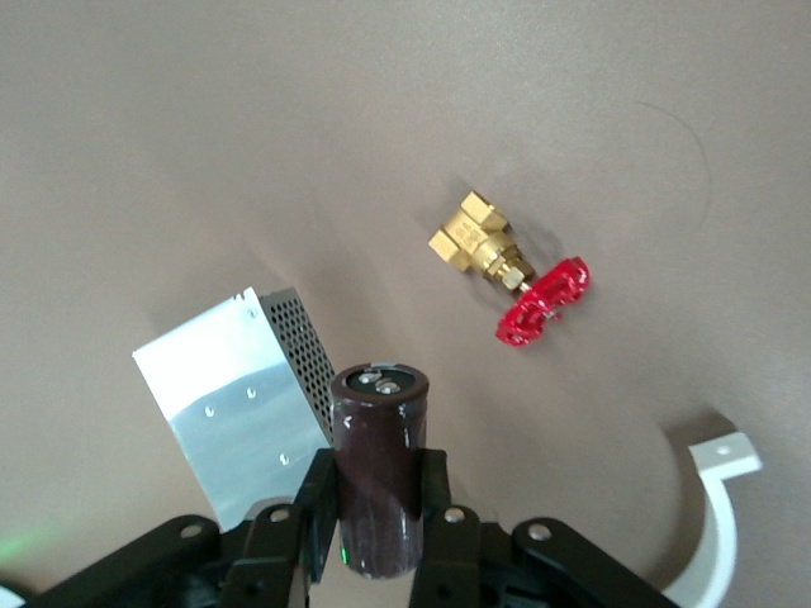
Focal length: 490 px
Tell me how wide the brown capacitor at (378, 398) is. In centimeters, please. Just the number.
2.5
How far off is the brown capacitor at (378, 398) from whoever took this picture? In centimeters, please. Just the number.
14.4
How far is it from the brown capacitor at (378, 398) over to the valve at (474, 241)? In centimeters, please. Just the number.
11.6
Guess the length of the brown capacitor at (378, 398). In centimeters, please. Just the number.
6.9
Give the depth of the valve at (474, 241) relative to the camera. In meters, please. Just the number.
0.235
